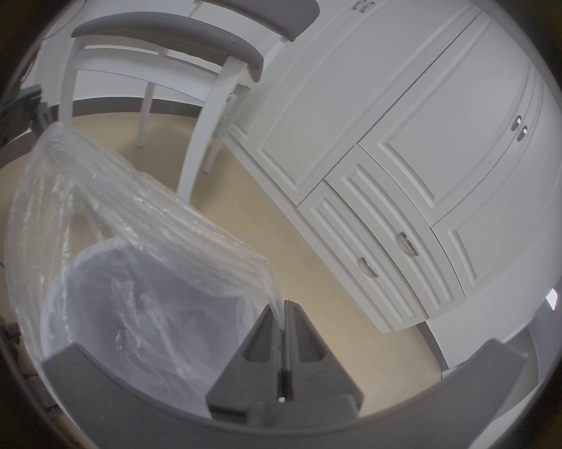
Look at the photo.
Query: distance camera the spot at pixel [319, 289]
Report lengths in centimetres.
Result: approximately 56 cm
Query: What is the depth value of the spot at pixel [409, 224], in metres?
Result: approximately 0.43 m
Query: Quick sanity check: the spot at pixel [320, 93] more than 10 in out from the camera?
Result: yes
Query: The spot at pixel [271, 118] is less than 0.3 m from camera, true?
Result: no
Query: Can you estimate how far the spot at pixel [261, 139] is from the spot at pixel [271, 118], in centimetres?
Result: approximately 11 cm
